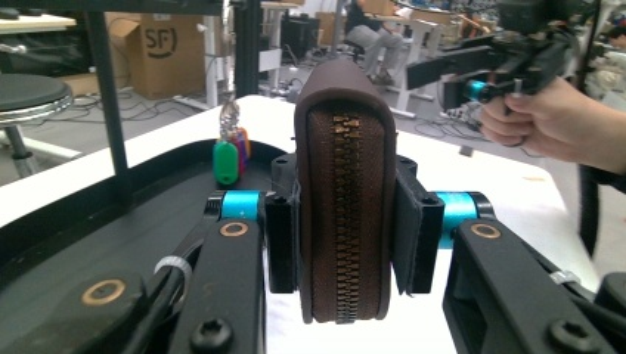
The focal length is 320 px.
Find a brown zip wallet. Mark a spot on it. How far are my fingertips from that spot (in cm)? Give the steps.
Where the fingertips would meet: pixel (342, 194), depth ≈ 11.2 cm
Brown zip wallet: pixel (343, 192), depth ≈ 8.7 cm
Forward = object depth - fingertip depth = 8.7 - 11.2 = -2.5 cm
Right of the fingertips ≈ -0.2 cm
Down from the fingertips ≈ -0.2 cm
Straight-line distance = √(forward² + right² + down²) = √((-2.5)² + (-0.2)² + (-0.2)²) = 2.5 cm
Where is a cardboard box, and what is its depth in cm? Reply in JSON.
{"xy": [158, 50], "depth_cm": 204.6}
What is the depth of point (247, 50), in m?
1.245
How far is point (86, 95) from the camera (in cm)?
216.5
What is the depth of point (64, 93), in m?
0.888
